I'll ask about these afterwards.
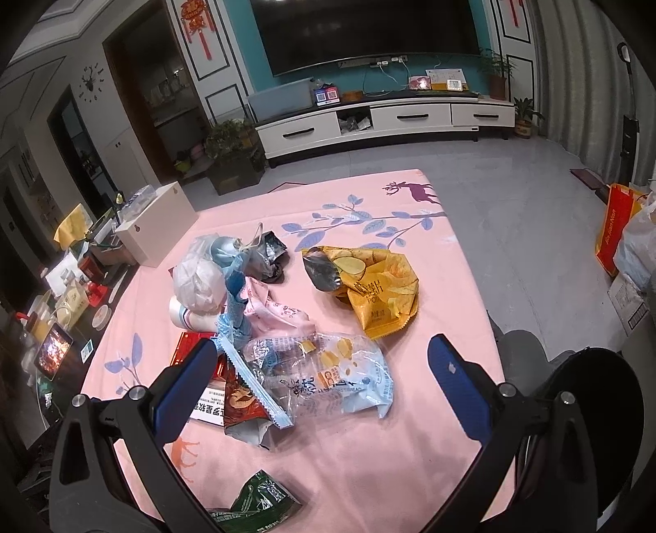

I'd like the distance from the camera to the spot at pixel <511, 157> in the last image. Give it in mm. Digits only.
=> 1291
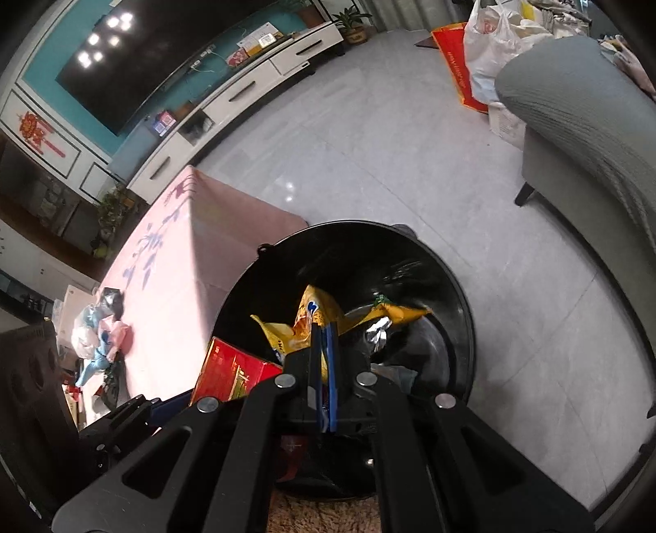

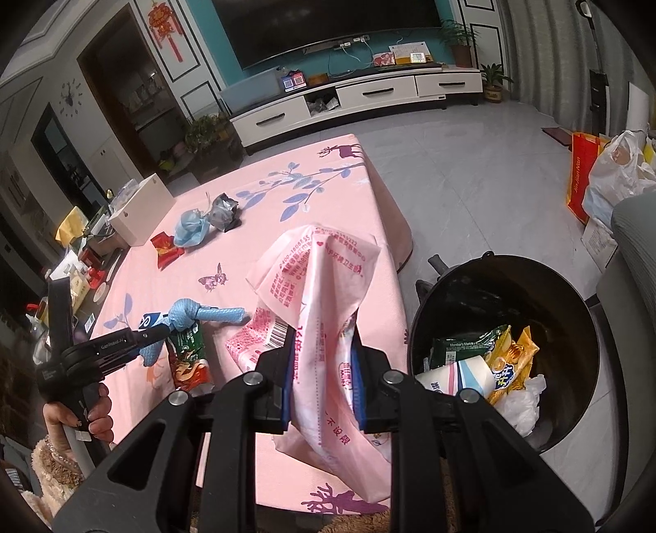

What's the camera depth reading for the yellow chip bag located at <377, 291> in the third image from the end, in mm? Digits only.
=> 243
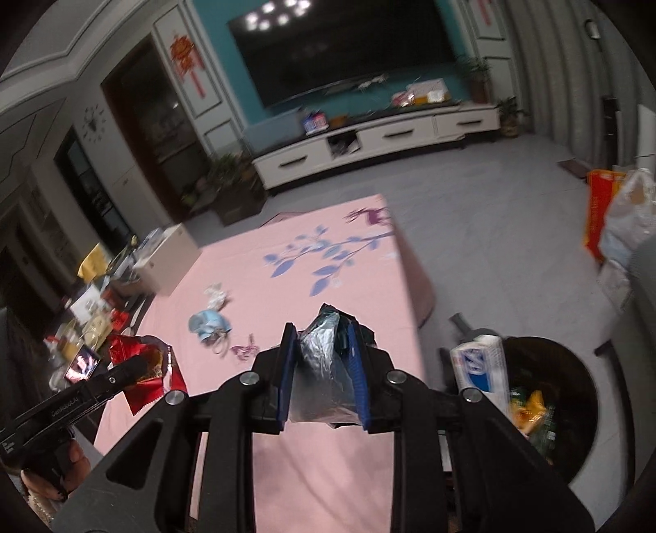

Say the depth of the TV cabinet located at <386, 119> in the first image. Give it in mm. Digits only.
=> 1553
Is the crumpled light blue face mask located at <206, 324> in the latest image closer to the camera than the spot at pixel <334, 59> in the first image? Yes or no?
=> yes
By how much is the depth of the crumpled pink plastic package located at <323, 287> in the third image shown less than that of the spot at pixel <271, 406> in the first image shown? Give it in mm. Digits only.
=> 69
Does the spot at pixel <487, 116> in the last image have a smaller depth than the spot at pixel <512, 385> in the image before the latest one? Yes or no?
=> no
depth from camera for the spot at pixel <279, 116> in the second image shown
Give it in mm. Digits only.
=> 1395
